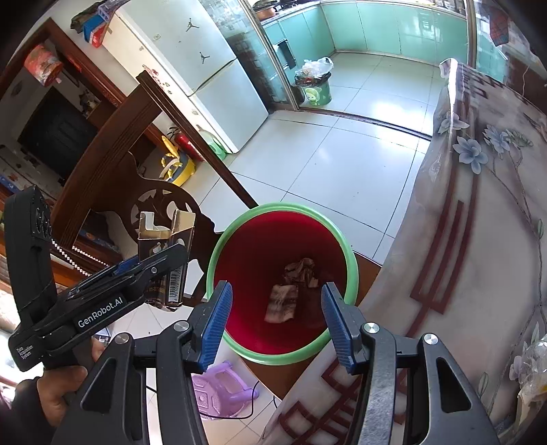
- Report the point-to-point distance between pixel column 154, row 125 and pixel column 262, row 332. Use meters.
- around 1.78 m
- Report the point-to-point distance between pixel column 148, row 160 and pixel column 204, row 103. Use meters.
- around 1.59 m
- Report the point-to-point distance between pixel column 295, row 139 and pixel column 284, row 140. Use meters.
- around 0.08 m
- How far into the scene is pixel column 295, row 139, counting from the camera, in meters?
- around 1.36 m
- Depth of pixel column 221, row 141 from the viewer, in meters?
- around 1.43 m
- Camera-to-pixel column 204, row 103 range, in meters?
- around 1.11 m
